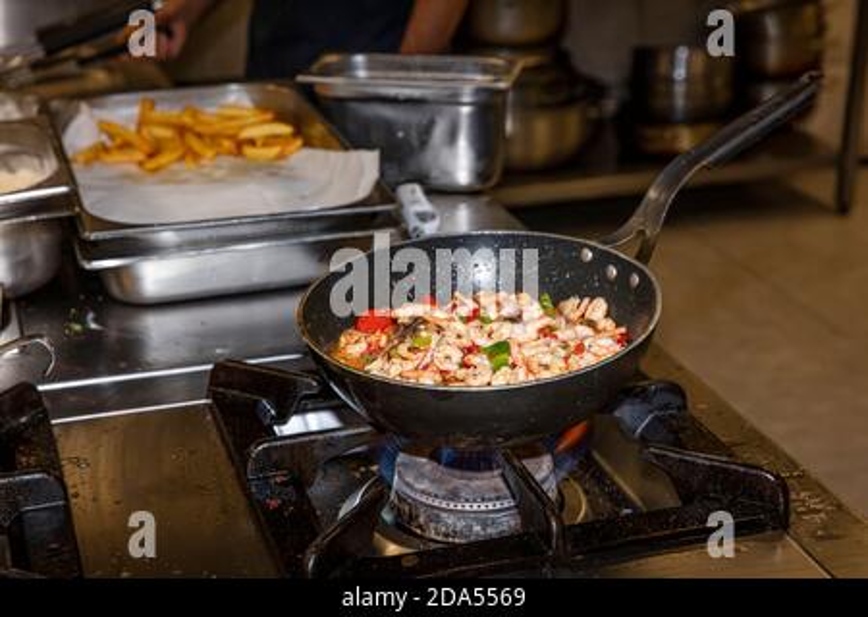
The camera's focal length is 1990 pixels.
Let me know the length of the pile of french fries. Tell me briefly. -> 25 cm, roughly.
What would the food in pan located at 483,338 measure tip to tip? Tell me briefly. -> It's 26 cm long.
Give the depth of the food in pan located at 483,338 relative to the camera. Tell me briefly. -> Maybe 176 cm.
